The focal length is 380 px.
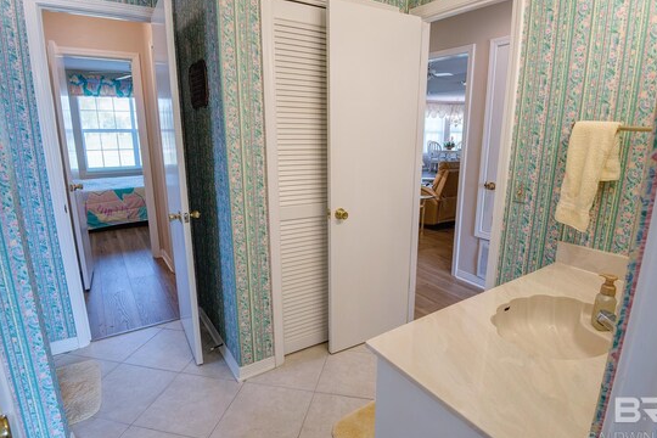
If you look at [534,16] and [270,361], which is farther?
[270,361]

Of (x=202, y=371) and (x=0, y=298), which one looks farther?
(x=202, y=371)

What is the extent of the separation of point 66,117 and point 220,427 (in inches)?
124

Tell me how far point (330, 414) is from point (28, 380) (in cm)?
128

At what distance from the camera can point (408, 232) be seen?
8.15ft

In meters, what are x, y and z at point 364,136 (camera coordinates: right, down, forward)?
(0.21, -0.47, 2.12)

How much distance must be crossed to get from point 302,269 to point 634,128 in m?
1.72

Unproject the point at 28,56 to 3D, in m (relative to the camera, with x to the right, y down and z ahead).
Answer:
(-1.71, -0.93, 2.19)

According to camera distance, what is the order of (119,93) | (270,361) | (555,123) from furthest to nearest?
1. (119,93)
2. (270,361)
3. (555,123)

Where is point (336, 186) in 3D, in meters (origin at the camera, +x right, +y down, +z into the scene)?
(0.05, -0.18, 2.10)

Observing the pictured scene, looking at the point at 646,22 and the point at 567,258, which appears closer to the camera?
the point at 646,22

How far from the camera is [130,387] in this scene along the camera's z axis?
7.11 ft

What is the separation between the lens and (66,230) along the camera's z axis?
2.44 meters

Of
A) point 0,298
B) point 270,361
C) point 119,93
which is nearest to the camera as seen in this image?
point 0,298

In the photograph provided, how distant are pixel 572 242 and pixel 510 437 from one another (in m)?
1.17

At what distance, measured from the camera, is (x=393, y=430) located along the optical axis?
1.06m

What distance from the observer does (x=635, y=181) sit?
4.55ft

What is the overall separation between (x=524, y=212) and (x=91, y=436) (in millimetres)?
2336

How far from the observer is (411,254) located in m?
2.55

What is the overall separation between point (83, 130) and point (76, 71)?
37.0 inches

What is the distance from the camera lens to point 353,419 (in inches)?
73.6

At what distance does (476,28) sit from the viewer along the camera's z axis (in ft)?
10.6

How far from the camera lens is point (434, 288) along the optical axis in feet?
11.3
